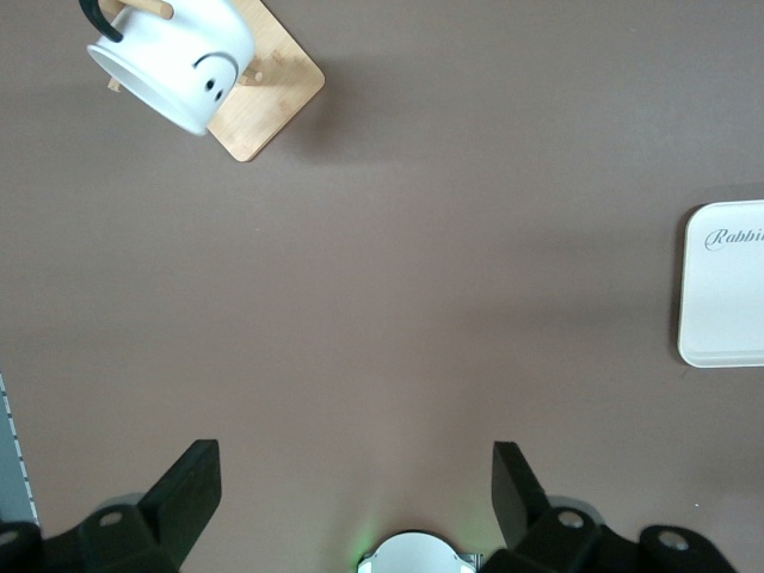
Query: Which way and how far, horizontally and vertically, to line the fingers up with the cup? Tell me briefly.
Result: 13.4 cm left and 20.9 cm up, roughly.
Query: From the wrist cam's point of view, where is the black handle relative to the gripper's aim, horizontally and vertically? Answer in a sentence.
Result: That's 17.3 cm left and 22.2 cm up.
Query: Would moving the gripper 12 cm in its pointing direction leave it still before the cup?
Result: yes
